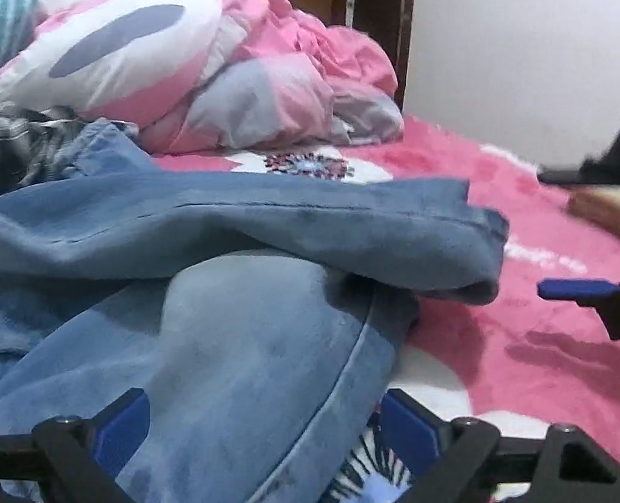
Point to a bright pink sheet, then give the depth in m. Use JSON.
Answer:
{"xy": [563, 361], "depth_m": 0.251}

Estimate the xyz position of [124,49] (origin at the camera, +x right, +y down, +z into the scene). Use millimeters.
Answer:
(-239, -275, 518)

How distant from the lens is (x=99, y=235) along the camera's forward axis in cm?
21.4

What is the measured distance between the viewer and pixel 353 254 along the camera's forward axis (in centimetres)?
20.8

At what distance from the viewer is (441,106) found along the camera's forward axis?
1.962m

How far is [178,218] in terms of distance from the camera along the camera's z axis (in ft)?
0.694

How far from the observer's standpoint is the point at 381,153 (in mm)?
738

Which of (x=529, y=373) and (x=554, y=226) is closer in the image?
(x=529, y=373)

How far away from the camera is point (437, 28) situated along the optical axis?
1.883 meters

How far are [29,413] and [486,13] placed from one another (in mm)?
2043

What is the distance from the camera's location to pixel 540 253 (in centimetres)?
42.1

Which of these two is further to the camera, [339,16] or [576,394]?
[339,16]

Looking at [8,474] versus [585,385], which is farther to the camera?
[585,385]

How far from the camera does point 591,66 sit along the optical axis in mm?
1292

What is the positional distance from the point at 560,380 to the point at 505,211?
0.337 m

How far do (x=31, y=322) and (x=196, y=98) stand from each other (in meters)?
0.488

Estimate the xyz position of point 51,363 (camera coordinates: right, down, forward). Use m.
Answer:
(-0.120, 0.051, 0.179)

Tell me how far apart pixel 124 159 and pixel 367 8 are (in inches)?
114.36
